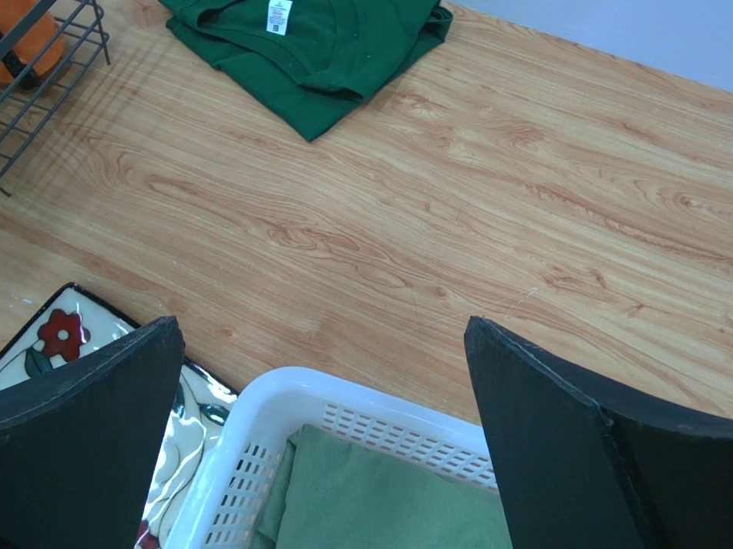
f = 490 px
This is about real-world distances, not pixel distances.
Straight-line distance, pixel (128,223) to pixel (487,394): 39.6 cm.
The range from the camera to pixel (627,235) is 46.3 cm.
From where the picture was taken, pixel (256,179) is about 45.8 cm away.
Pixel (627,235) lies at a distance from pixel (485,130) of about 16.3 cm.
Of pixel (38,194) and pixel (495,377), the camera is farther from pixel (38,194).
In the comparison between pixel (487,394) and pixel (128,223), the closer to the camera is pixel (487,394).
The camera depth at pixel (485,130) is 49.7 cm.
